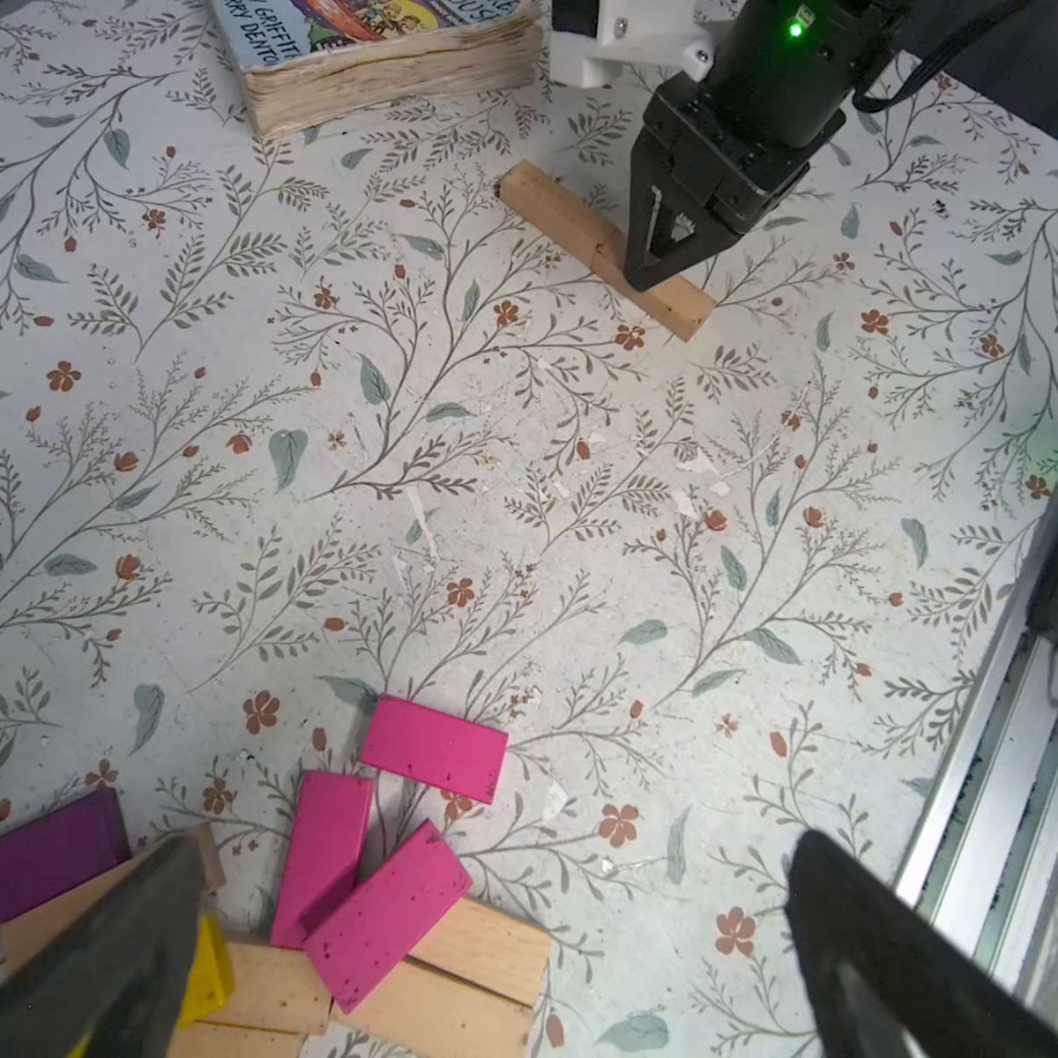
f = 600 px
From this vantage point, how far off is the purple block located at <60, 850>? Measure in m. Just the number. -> 0.233
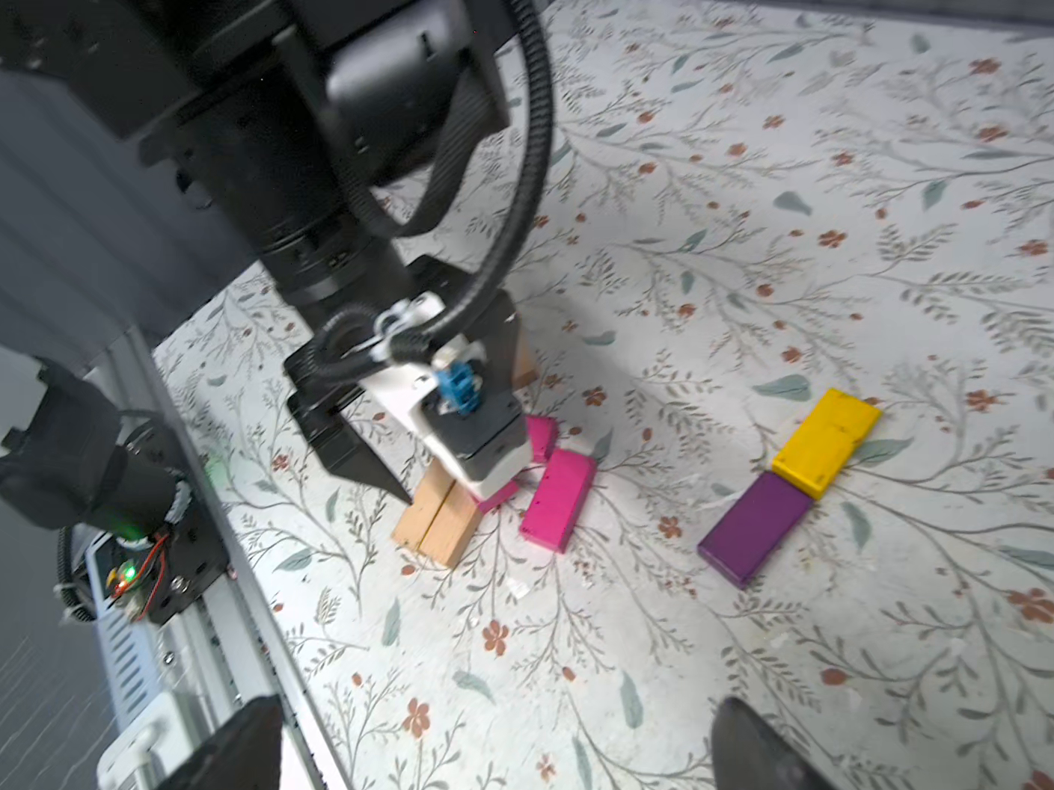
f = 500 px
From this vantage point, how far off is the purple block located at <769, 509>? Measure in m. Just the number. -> 0.280
